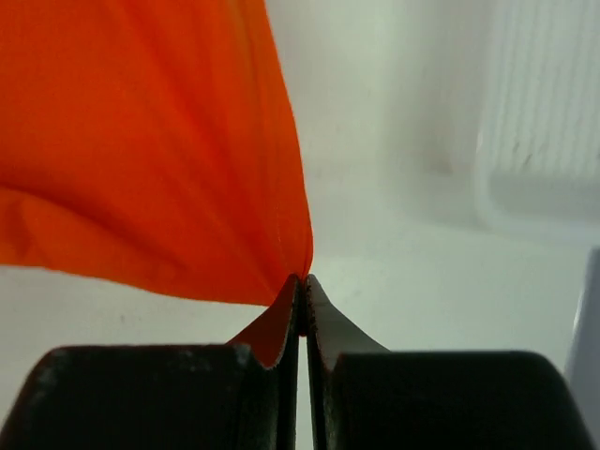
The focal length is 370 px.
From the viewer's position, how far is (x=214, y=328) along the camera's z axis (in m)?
0.338

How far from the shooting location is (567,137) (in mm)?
366

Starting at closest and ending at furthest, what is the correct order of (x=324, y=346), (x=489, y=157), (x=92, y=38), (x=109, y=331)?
1. (x=324, y=346)
2. (x=92, y=38)
3. (x=109, y=331)
4. (x=489, y=157)

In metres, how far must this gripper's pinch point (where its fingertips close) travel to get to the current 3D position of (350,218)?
0.206

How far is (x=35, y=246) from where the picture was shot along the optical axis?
0.971ft

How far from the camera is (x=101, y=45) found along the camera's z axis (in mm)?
276

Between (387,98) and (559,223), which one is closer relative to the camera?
(387,98)

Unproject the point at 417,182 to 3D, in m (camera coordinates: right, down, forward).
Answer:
(0.106, -0.047, 0.353)

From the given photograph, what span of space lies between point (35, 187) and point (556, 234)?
1.609 ft

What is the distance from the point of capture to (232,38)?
0.906ft

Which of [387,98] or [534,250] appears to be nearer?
[387,98]

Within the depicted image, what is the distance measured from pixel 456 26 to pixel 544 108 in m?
0.119

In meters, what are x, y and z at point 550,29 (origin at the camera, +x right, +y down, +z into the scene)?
(0.232, -0.192, 0.347)

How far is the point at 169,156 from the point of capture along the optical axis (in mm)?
290

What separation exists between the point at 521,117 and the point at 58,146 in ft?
1.351

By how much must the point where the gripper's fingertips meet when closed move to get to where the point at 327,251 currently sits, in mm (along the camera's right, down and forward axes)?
(20, 2, 200)

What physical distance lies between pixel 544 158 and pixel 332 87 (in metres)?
0.226

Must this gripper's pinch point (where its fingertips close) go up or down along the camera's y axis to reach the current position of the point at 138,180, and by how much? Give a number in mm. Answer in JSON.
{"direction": "up", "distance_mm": 58}

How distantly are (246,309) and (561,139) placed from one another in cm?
35.3

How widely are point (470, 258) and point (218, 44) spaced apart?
0.302 m

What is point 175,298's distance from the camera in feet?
1.064

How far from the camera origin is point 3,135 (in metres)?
0.281

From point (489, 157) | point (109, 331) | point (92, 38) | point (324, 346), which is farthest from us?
point (489, 157)

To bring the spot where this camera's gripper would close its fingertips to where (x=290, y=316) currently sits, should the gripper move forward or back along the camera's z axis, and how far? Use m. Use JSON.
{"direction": "back", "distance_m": 0.048}

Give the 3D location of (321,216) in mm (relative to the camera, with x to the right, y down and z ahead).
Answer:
(13, -14, 343)

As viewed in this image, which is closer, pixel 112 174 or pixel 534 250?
pixel 112 174

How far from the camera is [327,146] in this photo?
33.5 centimetres
